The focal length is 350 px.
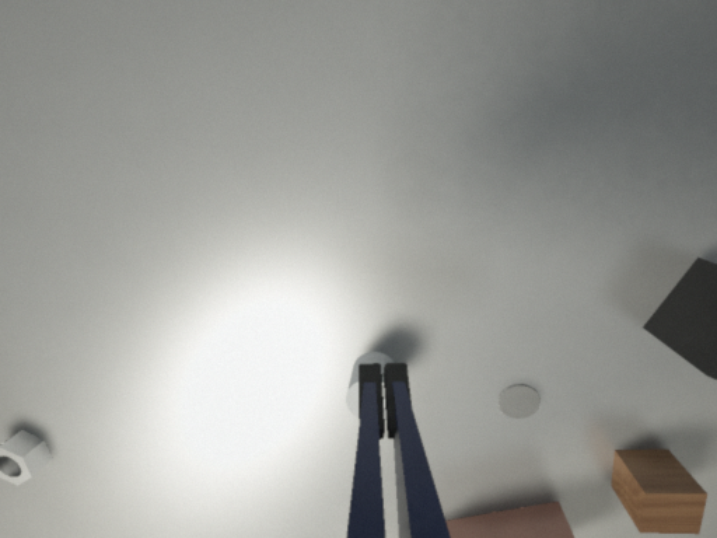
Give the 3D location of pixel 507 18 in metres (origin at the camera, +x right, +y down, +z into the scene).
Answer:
(0.065, -0.108, 0.153)

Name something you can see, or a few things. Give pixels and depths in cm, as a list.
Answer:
- nut (27,456): 26.1 cm
- coin (518,401): 21.1 cm
- block (658,492): 18.8 cm

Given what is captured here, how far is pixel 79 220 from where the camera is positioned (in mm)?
209

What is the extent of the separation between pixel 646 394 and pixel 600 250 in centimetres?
9.4

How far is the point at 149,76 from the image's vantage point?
0.586ft

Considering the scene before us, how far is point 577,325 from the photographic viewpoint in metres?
0.19

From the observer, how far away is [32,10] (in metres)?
0.17

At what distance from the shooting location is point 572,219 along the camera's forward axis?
176mm

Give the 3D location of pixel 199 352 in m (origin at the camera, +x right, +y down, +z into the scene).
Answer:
(-0.103, 0.054, 0.230)

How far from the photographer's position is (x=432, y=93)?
16.6cm

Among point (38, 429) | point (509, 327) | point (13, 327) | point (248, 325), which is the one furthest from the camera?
point (38, 429)

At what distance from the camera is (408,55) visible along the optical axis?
162 mm

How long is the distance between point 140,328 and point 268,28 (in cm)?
19.1

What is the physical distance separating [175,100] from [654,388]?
30.3 centimetres

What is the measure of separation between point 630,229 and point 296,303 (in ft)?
0.59

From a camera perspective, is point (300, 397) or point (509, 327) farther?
point (300, 397)

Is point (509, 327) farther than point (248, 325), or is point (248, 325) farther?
point (248, 325)

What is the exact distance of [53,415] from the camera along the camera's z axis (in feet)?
0.87
